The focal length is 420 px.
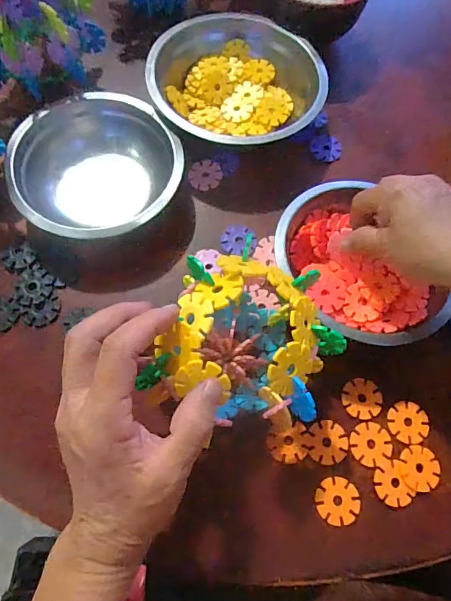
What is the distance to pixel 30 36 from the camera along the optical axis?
0.348m

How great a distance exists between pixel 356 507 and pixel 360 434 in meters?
0.051

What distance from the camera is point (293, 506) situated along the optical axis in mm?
308

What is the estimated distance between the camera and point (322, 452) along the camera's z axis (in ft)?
1.040

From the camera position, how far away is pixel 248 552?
0.986ft

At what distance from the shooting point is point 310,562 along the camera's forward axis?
0.293m

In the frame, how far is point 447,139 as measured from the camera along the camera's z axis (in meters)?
0.433

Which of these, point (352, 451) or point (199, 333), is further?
point (352, 451)

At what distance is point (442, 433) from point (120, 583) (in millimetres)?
251

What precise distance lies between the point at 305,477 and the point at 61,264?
0.262 metres

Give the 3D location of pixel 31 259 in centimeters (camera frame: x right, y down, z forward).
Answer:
(-16.5, -3.5, 36.0)

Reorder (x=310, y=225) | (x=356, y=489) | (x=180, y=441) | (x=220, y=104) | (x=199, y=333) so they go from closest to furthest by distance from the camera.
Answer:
(x=180, y=441), (x=199, y=333), (x=356, y=489), (x=310, y=225), (x=220, y=104)

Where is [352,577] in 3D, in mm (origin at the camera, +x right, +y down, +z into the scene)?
(87, 191, 291)

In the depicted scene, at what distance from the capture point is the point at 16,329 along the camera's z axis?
0.339 metres

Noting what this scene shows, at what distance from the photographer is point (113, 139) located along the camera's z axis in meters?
0.382

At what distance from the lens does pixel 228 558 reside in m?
0.300

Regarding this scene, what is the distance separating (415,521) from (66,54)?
0.473 m

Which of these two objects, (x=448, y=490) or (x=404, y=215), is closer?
(x=404, y=215)

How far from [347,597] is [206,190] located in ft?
1.184

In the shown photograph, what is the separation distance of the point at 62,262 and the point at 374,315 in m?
0.263

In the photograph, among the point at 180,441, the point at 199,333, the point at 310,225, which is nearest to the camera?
the point at 180,441

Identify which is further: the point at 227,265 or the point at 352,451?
the point at 352,451

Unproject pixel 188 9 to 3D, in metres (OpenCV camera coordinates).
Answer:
(-0.042, -0.327, 0.475)
